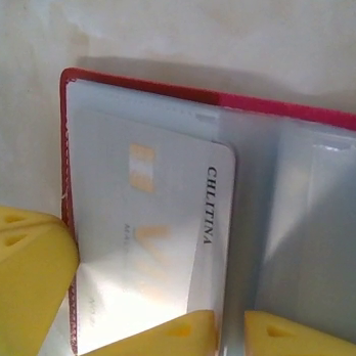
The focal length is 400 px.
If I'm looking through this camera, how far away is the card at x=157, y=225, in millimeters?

Depth: 108 mm.

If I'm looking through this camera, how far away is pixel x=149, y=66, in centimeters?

Pixel x=149, y=66 sits about 11 cm away.

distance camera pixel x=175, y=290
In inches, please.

4 in, roughly.

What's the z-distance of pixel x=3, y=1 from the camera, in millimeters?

152 mm from the camera.

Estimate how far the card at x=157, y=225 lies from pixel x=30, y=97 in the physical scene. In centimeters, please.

They're about 8 cm apart.

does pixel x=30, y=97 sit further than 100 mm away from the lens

Yes.

